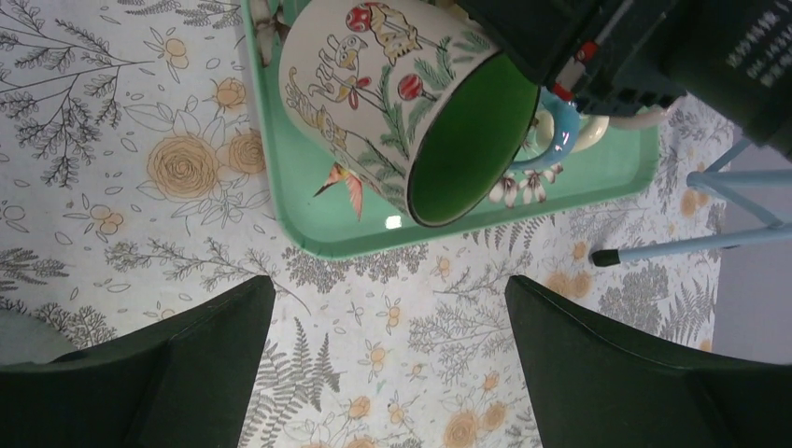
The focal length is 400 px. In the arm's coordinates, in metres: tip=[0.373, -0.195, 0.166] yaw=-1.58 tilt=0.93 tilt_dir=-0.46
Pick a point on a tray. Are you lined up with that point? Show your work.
Tray: pixel (308, 219)
Going straight down, the gripper lands at: (283, 242)
Error right in the image ≈ 0.017 m
Error up in the image ≈ 0.016 m
Image right, in the arm's axes = (cos(yaw), sin(yaw)) = (cos(-1.58), sin(-1.58)) = (-0.009, -1.000)
Image up, in the arm's axes = (-sin(yaw), cos(yaw)) = (1.000, -0.009)
Move = error right × image right + error up × image up = 0.017 × (-0.009, -1.000) + 0.016 × (1.000, -0.009) = (0.016, -0.017) m
Goal = tip + move = (0.373, -0.195) + (0.016, -0.017) = (0.389, -0.212) m
Distance to move = √(0.016² + (-0.017)²) = 0.023 m
Lined up (within 0.02 m)? 0.023 ≥ 0.02, so no
